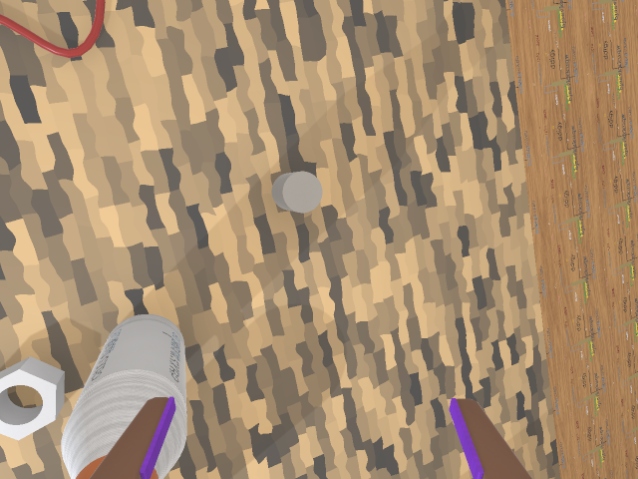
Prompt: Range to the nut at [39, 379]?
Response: 10.0 inches.

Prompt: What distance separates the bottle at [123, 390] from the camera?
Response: 7.2 inches.

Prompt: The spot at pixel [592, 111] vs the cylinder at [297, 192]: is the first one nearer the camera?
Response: No.

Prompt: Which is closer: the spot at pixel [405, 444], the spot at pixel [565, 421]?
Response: The spot at pixel [405, 444].

